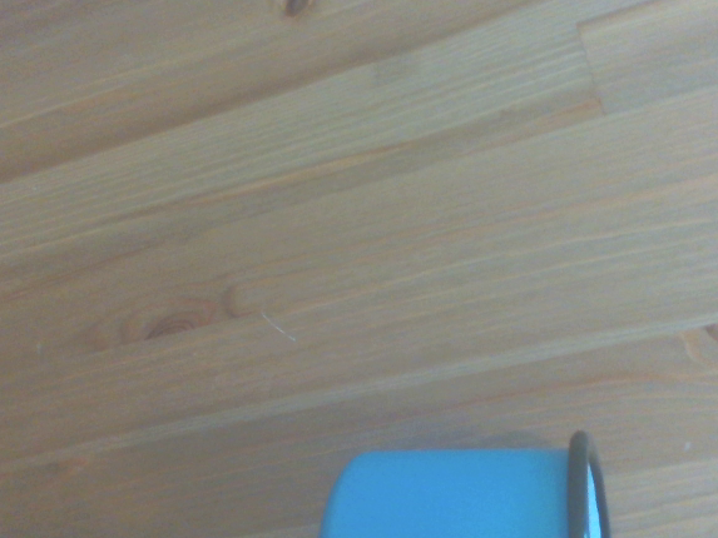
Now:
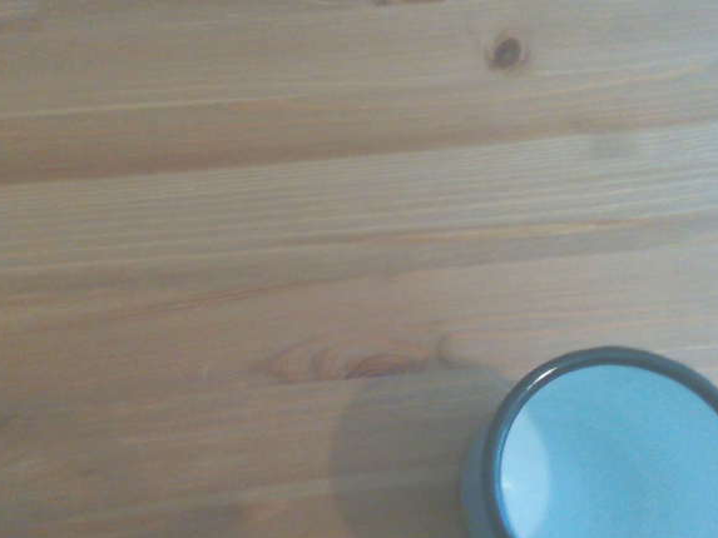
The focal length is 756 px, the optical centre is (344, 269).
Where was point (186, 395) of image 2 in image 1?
[23, 370]
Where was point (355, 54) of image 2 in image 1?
[163, 39]
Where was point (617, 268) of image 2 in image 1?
[393, 194]
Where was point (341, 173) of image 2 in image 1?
[148, 152]
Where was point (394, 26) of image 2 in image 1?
[196, 4]
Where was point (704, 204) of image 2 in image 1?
[487, 109]
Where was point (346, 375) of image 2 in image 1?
[146, 337]
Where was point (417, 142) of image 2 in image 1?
[213, 108]
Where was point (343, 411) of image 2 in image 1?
[142, 369]
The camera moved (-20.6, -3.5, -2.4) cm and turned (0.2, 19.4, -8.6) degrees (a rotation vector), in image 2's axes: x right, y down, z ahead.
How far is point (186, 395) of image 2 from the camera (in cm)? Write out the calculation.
Same point in image 1: (23, 370)
Lens distortion: small
With the camera's turn undone = (23, 370) rotated by (-0.2, -19.4, 8.6) degrees = (-362, 314)
Shift in x = -362 − 186 = -548 px
Pixels from centre = -362 − 344 = -706 px
Depth = (focal length × move right − pixels from centre × move ahead) / shift = (756 × (-20.6) − (-706) × (-2.4)) / (-548) = (-15573.6 − 1694.4) / (-548) = -17268 / (-548) = 31.5 cm
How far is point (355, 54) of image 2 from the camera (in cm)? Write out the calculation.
Same point in image 1: (163, 39)
Lens distortion: small
With the camera's turn undone = (163, 39) rotated by (-0.2, -19.4, 8.6) degrees = (-98, -41)
Shift in x = -98 − 355 = -453 px
Pixels from centre = -98 − 344 = -442 px
Depth = (focal length × move right − pixels from centre × move ahead) / shift = (756 × (-20.6) − (-442) × (-2.4)) / (-453) = (-15573.6 − 1060.8) / (-453) = -16634.4 / (-453) = 36.7 cm
